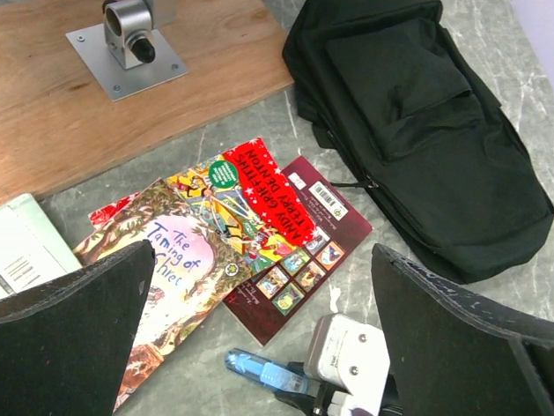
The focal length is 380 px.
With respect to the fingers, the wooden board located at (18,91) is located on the left.
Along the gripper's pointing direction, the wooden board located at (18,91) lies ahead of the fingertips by 0.252 metres.
